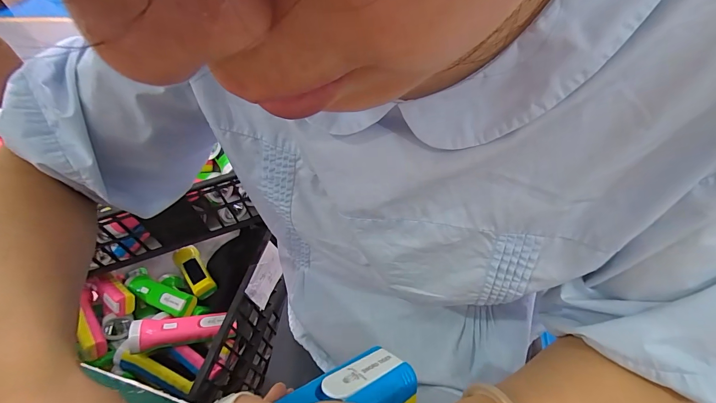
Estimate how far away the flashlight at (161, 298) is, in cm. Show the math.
Opposite edges: (127, 280), (193, 310)
Physical size ≈ 13.9 cm
Size in the image = √((193 - 127)² + (310 - 280)²) = 72 px
Focal length ≈ 340 px
Depth = focal length × physical size / size in the image = 340 × 13.9 / 72 = 65.6 cm
